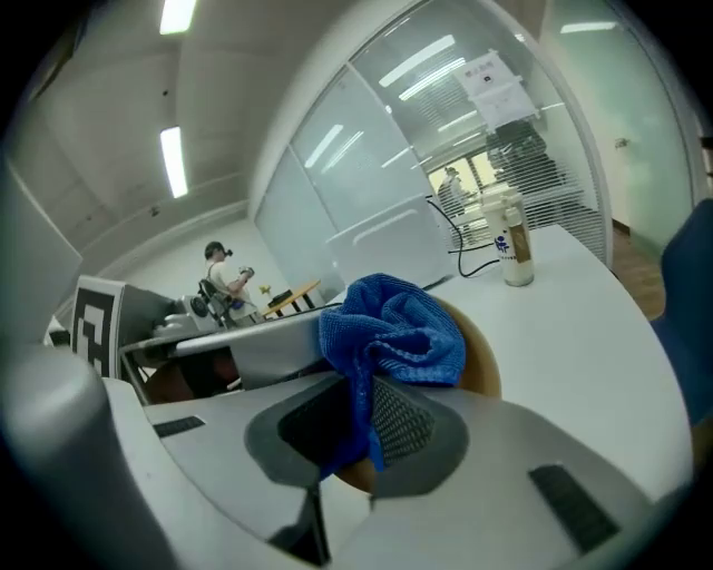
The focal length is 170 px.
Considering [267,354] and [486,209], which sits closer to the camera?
[267,354]

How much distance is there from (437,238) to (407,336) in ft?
1.35

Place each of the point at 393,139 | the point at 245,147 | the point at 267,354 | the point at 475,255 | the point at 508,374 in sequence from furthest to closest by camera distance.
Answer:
the point at 245,147 > the point at 393,139 > the point at 475,255 > the point at 508,374 > the point at 267,354

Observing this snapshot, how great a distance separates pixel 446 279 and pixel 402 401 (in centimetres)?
47.0

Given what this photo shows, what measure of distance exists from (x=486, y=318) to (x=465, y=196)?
100.6 cm

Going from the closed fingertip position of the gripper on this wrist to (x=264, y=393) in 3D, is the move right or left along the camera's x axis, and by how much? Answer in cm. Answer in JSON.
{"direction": "left", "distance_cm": 3.9}

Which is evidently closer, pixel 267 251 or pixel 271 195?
pixel 271 195

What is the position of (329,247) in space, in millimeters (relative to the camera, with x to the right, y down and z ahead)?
(-84, -102, 429)

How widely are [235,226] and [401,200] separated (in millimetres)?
3171

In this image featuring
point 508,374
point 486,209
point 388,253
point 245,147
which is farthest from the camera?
point 245,147

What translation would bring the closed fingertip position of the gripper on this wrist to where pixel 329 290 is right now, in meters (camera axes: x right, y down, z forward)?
(-0.455, -0.003, 2.278)

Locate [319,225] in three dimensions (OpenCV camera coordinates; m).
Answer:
(-0.480, -0.695, 1.819)

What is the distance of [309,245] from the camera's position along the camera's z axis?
212.4 cm

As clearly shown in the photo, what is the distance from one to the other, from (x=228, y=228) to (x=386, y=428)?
3.78 m

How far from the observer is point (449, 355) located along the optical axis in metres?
0.09

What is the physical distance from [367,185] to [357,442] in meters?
1.48

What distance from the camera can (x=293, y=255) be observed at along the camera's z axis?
2505mm

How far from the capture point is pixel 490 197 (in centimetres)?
24.1

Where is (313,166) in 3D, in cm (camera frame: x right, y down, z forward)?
(-47.5, -119.5, 143.3)

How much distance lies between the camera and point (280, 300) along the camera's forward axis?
1.76 meters

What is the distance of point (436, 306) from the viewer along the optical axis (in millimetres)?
101

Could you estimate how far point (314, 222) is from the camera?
1831mm

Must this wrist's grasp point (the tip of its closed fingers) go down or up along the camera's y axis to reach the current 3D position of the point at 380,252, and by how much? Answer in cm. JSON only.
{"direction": "up", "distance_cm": 14.2}

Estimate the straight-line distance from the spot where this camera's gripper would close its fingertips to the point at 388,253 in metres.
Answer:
0.36

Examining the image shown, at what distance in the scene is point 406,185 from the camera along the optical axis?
1074 millimetres

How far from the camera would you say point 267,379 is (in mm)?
75

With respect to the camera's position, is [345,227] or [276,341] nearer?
[276,341]
